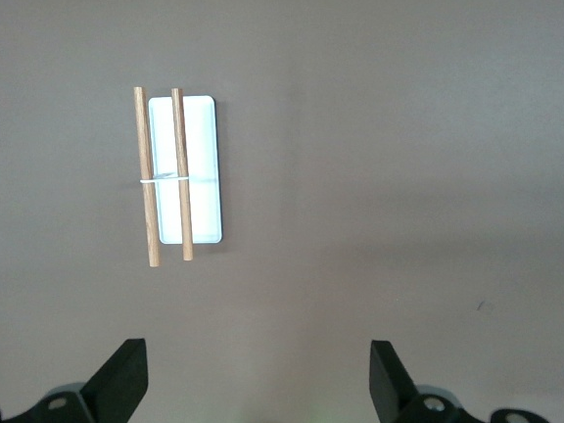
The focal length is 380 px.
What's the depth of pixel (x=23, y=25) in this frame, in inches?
23.9 inches.
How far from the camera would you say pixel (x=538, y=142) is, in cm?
60.7 centimetres.
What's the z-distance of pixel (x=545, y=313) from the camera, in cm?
65.2 centimetres.
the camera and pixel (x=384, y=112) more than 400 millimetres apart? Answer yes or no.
Yes.
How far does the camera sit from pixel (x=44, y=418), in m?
0.101 metres.
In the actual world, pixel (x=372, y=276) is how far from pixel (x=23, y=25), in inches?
27.7 inches.
